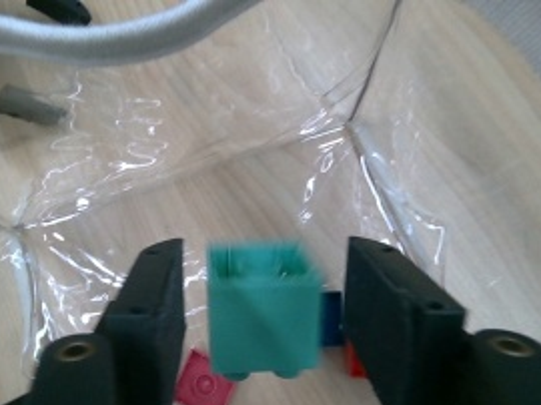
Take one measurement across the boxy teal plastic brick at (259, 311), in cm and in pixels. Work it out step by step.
Physical size ≈ 2.3 cm
Edge pixels: (209, 311), (319, 311)
Size in pixels = 319 − 209 = 110 px
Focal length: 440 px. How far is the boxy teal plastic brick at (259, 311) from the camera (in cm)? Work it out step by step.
Depth = focal length × physical size / size in pixels = 440 × 2.3 / 110 = 9.2 cm
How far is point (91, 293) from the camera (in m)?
0.275
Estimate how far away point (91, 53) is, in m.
0.082
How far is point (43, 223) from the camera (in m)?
0.288
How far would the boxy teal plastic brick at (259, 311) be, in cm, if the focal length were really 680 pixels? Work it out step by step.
Depth = focal length × physical size / size in pixels = 680 × 2.3 / 110 = 14.2 cm
